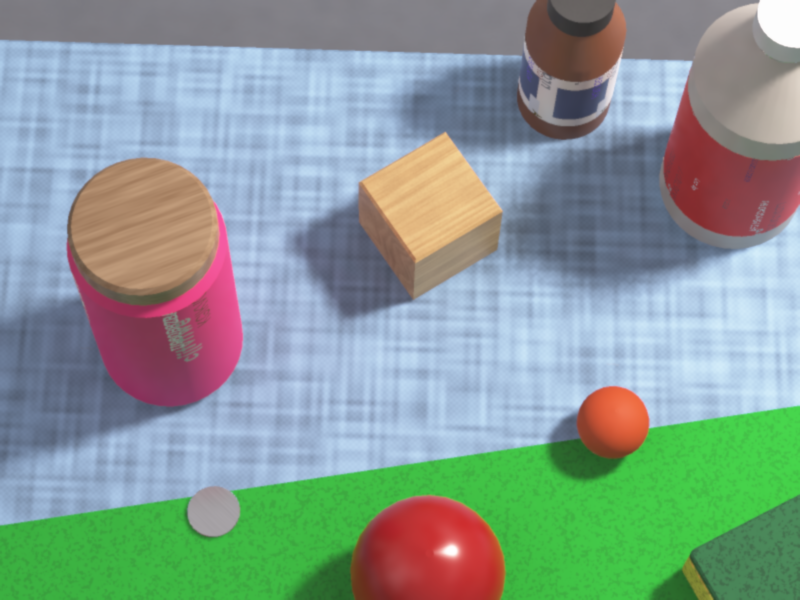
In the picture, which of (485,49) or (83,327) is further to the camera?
(485,49)

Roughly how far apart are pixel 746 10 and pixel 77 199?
0.971 ft

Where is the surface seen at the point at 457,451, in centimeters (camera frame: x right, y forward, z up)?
(2.6, 95.1, -6.9)

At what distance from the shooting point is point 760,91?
2.855 feet

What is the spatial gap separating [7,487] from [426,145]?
24.6 cm

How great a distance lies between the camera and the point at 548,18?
3.070 ft

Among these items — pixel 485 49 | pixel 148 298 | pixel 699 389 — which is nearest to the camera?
pixel 148 298

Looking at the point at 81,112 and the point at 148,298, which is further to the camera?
the point at 81,112

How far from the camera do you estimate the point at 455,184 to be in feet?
3.110

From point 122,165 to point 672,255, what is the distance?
282mm

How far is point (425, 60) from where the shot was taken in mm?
1025

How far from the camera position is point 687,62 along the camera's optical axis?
102.6 centimetres

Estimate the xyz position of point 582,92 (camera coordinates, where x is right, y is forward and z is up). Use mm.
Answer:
(85, 964, 96)

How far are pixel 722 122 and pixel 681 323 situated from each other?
0.125 meters

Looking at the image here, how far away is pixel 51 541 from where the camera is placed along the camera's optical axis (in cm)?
93.3

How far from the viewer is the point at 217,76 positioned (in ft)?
3.347

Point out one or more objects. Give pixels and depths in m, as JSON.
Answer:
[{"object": "coin", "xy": [213, 511], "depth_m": 0.937}, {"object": "ball", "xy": [427, 554], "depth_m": 0.864}]

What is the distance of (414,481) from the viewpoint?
945mm
